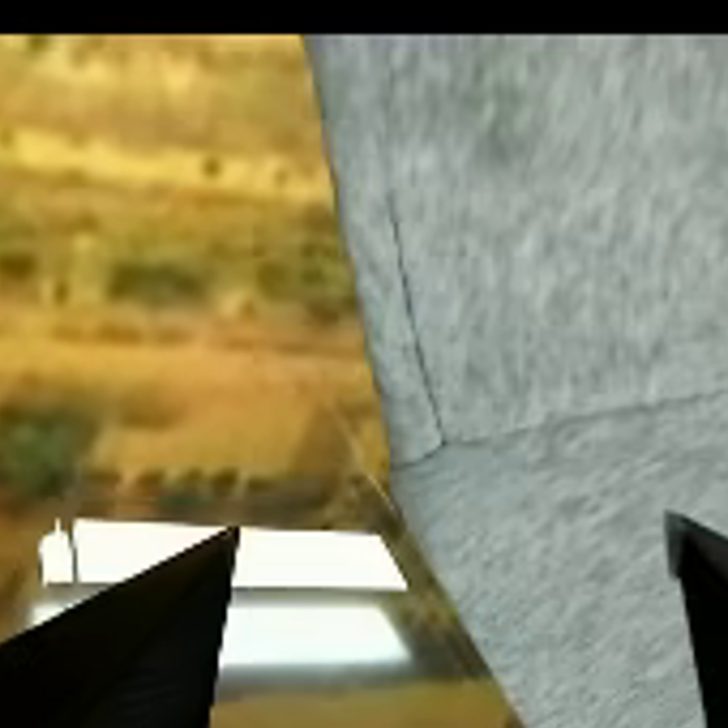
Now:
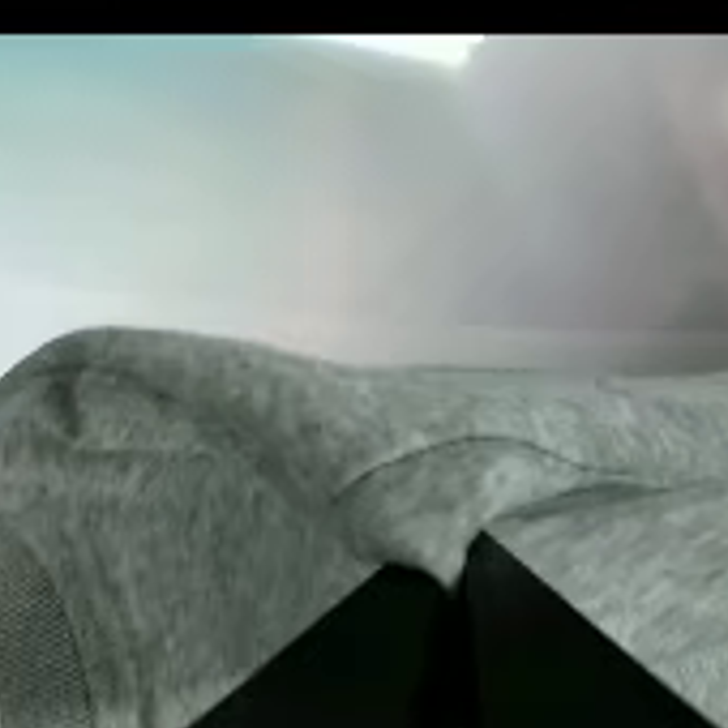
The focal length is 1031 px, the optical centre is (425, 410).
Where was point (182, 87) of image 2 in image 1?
out of view
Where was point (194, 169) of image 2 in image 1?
out of view
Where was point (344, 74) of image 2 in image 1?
out of view
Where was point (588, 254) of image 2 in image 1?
out of view
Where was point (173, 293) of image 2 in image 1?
out of view
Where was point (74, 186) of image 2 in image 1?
out of view
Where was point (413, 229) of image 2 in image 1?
out of view
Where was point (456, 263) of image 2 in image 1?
out of view
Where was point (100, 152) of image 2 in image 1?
out of view
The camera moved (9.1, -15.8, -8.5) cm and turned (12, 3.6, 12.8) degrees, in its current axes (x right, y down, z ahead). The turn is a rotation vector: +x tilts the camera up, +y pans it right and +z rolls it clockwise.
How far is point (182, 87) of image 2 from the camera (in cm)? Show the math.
Match in image 1: out of view, so can't triangulate
Depth ≈ 26.0 cm
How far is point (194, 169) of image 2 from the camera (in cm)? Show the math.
Match in image 1: out of view, so can't triangulate
Depth ≈ 26.6 cm
